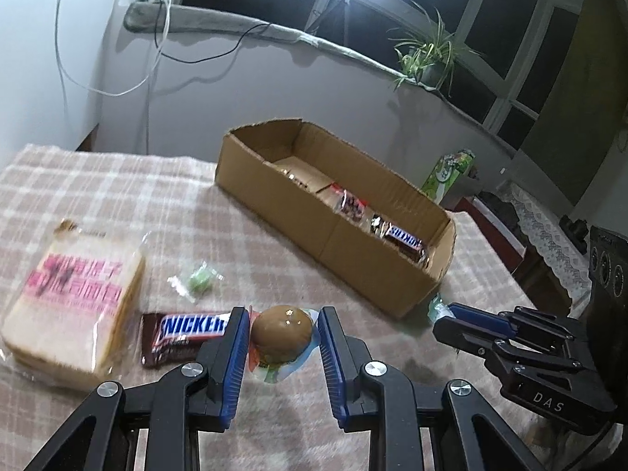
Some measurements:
- range to the brown egg-shaped snack: 0.114 m
- range to the cardboard box: 0.372 m
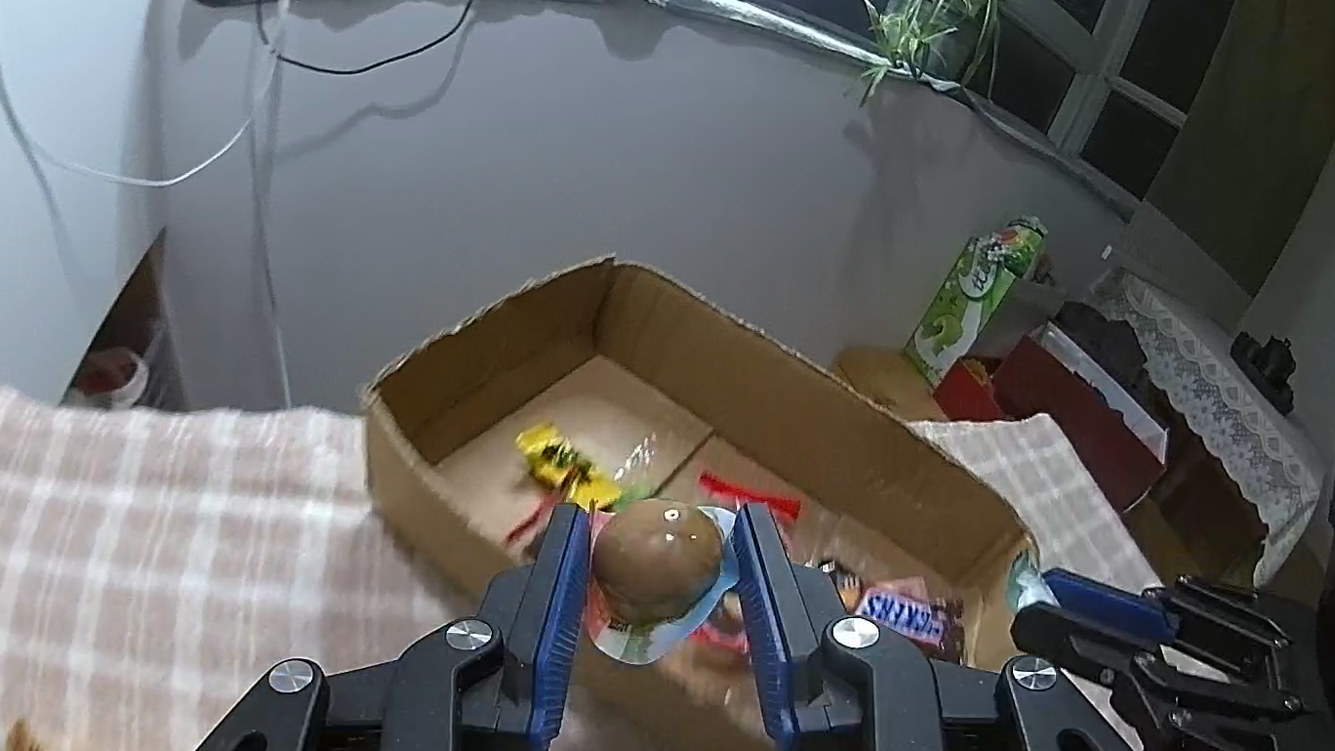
- range to the cardboard box @ 611,354: 0.334 m
- range to the brown egg-shaped snack: 0.111 m
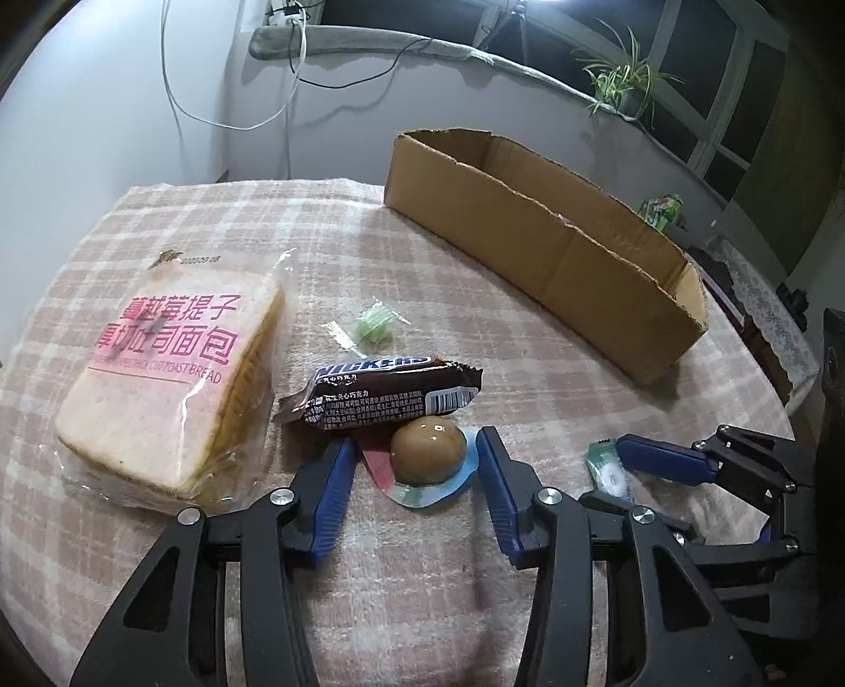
- range to the cardboard box: 0.162 m
- range to the brown egg-shaped snack: 0.110 m
